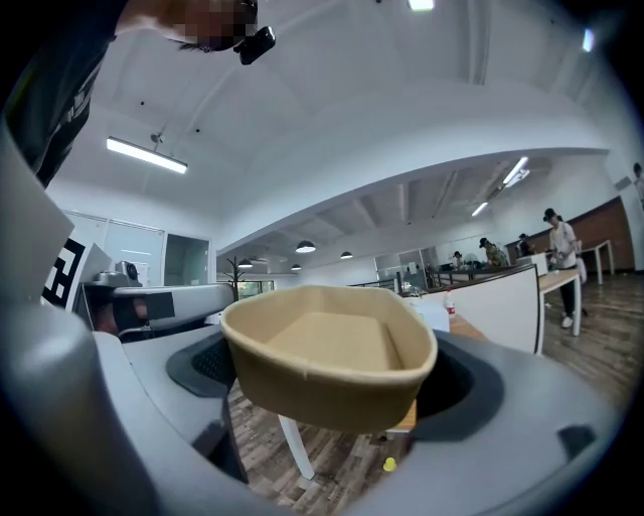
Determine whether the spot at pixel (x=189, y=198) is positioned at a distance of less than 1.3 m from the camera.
nope
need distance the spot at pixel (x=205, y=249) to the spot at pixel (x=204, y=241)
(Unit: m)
0.17
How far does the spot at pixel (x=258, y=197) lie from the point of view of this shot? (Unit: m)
2.47
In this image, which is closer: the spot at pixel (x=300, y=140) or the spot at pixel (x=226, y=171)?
spot at pixel (x=300, y=140)
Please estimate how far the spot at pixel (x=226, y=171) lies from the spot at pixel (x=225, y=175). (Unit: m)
0.13
